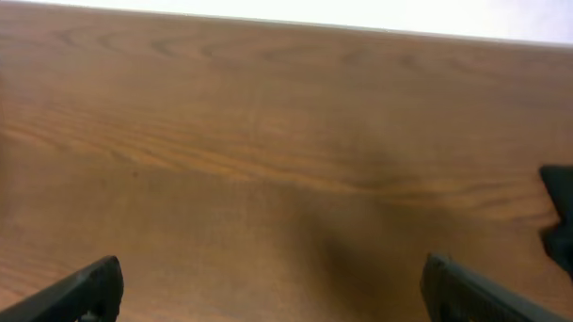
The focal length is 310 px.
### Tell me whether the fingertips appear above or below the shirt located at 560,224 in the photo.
In the photo, the fingertips are below the shirt located at 560,224.

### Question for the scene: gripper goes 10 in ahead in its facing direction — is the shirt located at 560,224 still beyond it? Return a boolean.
False

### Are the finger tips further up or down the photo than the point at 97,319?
In the photo, the finger tips appear further up.

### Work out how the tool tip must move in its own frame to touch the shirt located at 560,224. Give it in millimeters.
Move the gripper 311 mm right, 119 mm down and 201 mm forward.

